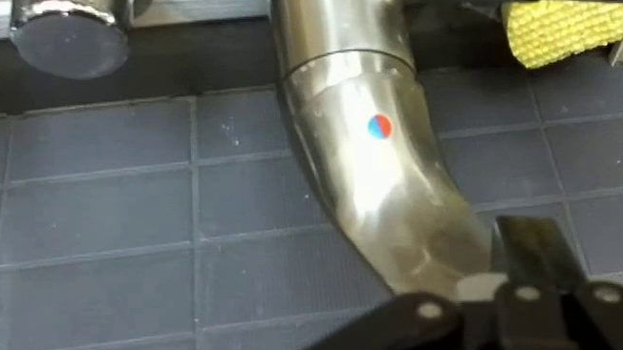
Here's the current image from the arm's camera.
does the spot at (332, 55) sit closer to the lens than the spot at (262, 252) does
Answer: Yes.
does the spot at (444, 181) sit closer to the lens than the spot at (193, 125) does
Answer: Yes.
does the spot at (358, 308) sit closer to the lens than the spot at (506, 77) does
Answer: Yes.
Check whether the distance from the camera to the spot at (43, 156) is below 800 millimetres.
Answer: Yes.
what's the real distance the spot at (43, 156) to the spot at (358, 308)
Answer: They're about 196 millimetres apart.
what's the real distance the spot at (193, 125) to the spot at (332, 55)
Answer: They're about 181 millimetres apart.
